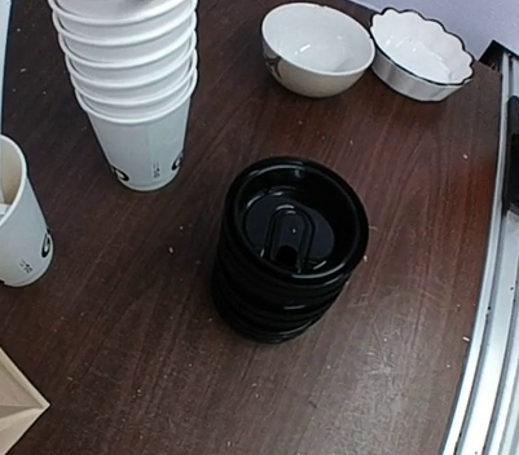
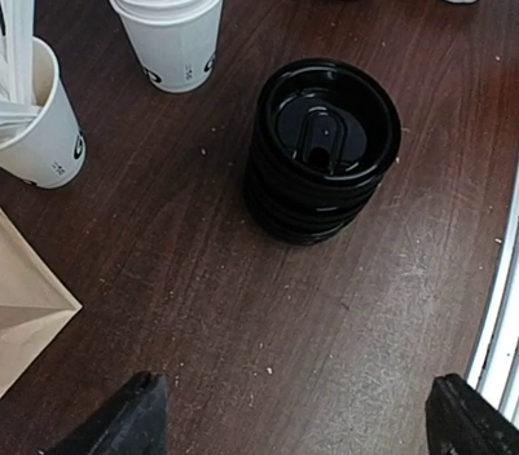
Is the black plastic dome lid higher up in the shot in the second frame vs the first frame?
yes
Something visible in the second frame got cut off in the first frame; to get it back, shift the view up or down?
down
